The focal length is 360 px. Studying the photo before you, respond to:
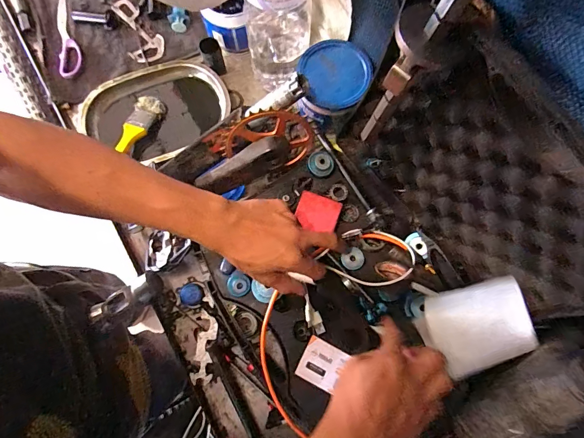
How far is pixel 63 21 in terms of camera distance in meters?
0.59

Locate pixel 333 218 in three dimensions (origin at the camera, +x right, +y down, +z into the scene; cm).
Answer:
(5.7, 0.0, 49.6)

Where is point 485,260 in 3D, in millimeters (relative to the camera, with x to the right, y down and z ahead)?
(236, 50, 440)

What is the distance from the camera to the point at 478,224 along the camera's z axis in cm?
42.2

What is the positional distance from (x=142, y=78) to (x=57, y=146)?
28.8 centimetres

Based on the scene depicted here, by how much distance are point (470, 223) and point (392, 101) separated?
176 mm

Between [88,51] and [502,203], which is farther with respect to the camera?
[88,51]

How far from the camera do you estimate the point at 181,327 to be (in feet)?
1.66

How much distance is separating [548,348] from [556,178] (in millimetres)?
171

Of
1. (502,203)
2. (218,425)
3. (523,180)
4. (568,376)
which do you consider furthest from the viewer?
(218,425)

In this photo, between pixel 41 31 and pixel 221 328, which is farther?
pixel 41 31

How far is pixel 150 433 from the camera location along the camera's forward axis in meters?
0.78

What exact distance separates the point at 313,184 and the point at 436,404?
1.010ft

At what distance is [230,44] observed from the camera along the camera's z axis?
1.934 feet

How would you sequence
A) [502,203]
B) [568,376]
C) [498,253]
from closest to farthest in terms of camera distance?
[568,376]
[502,203]
[498,253]

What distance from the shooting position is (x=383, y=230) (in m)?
0.48

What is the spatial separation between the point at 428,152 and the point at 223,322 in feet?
1.13

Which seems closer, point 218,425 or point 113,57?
point 218,425

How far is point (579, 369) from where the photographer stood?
0.30 meters

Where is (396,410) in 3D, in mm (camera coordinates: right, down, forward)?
(102, 188, 353)

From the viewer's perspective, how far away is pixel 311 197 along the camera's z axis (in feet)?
1.64

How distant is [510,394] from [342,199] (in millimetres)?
292

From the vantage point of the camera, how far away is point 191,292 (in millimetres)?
505
